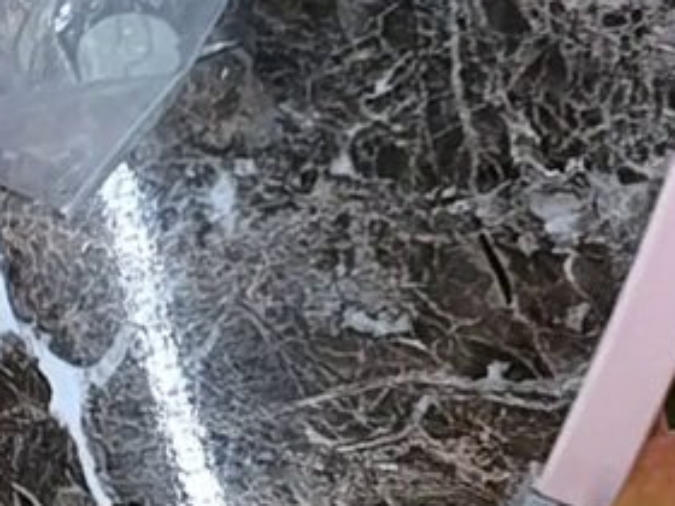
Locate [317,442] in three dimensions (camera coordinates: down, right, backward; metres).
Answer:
(0.046, -0.005, -0.198)

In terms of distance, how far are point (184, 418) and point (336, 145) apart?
7.8 centimetres

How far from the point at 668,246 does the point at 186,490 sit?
0.472ft

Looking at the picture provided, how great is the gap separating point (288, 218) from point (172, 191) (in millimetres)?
30

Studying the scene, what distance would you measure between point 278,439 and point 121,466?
44 mm

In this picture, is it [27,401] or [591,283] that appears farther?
[27,401]

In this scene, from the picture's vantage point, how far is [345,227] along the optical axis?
194 mm

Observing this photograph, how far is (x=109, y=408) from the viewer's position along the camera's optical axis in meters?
0.207

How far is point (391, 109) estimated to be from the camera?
191mm

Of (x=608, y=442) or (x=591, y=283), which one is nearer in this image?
(x=608, y=442)

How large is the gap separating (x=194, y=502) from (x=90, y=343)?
0.049 meters

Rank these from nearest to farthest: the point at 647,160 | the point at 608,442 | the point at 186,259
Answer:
the point at 608,442 → the point at 647,160 → the point at 186,259

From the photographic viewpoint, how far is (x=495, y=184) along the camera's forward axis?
0.188m

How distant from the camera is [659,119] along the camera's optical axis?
0.180 metres

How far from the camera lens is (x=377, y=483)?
19.5 cm

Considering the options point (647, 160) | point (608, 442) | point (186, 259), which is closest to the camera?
point (608, 442)

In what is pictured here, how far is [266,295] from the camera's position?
0.651ft

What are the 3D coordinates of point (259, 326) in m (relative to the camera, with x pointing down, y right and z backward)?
(0.018, -0.019, -0.199)

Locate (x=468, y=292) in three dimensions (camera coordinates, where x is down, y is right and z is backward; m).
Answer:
(0.009, 0.030, -0.190)

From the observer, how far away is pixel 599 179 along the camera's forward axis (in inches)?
7.21

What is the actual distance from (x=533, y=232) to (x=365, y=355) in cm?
4.9

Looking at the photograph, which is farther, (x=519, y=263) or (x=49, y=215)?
(x=49, y=215)

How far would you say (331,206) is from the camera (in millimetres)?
195
